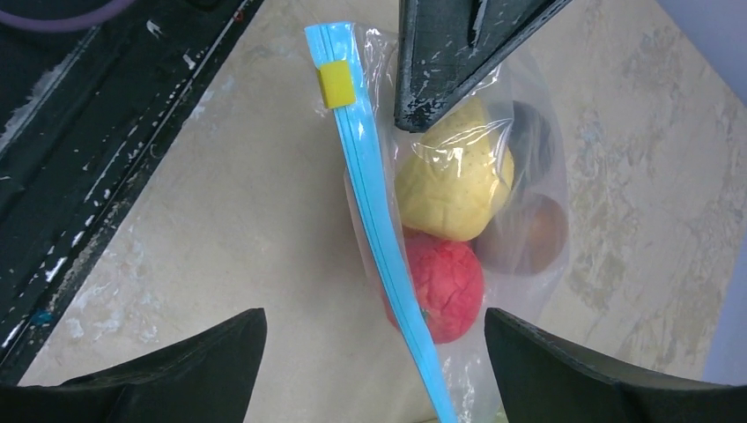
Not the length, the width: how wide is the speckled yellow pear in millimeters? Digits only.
56
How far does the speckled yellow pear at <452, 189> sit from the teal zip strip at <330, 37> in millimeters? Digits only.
101
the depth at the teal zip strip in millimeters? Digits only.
120
